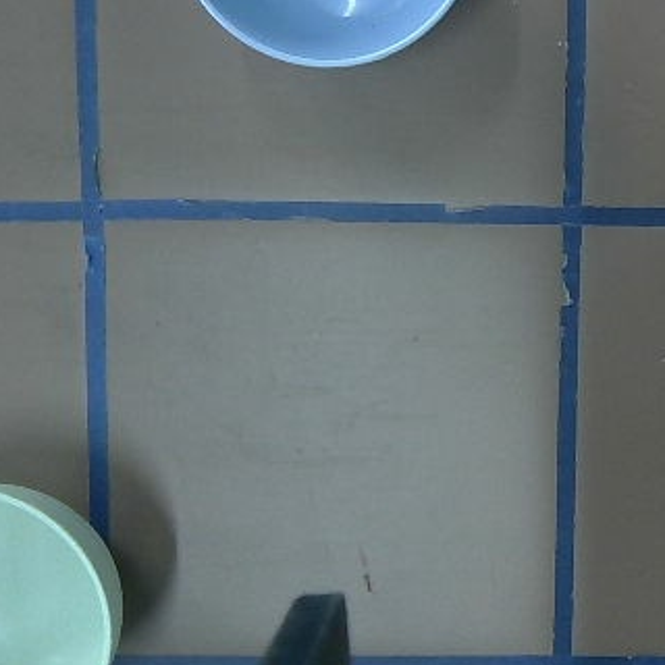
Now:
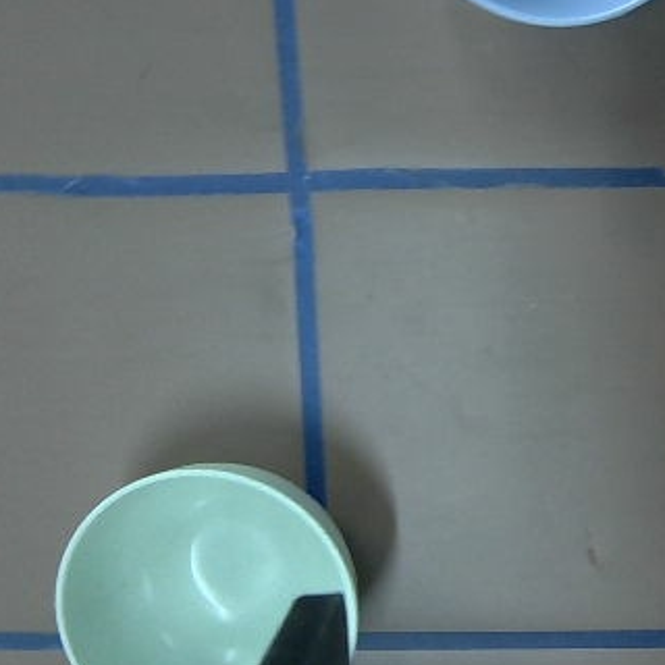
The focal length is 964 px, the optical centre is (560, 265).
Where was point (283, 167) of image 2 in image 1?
[79, 196]
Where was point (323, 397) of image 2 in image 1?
[108, 421]
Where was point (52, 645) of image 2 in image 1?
out of view
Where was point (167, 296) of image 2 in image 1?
out of view
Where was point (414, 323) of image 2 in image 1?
[201, 348]
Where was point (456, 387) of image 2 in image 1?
[240, 412]
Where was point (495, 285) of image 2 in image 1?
[281, 313]
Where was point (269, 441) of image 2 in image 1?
[53, 463]
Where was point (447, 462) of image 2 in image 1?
[230, 486]
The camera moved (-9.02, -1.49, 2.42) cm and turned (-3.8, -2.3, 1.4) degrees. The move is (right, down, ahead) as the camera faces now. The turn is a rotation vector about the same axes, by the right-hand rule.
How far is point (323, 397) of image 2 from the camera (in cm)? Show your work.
In image 1: (108, 421)
Lens distortion: small
With the camera's turn undone = (108, 421) rotated by (3.8, 2.3, -1.4) degrees = (161, 364)
Disparity in x = 161 - 323 = -162 px
Pixels from centre = 161 - 560 = -399 px
Depth = (focal length · move right - pixels from centre · move ahead) / disparity = (964 · (-9.02) - (-399) · 2.42) / (-162) = (-8695.28 - (-965.58)) / (-162) = -7729.7 / (-162) = 47.7 cm
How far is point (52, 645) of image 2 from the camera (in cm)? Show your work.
In image 1: out of view, so can't triangulate
Depth by eye ≈ 49.7 cm
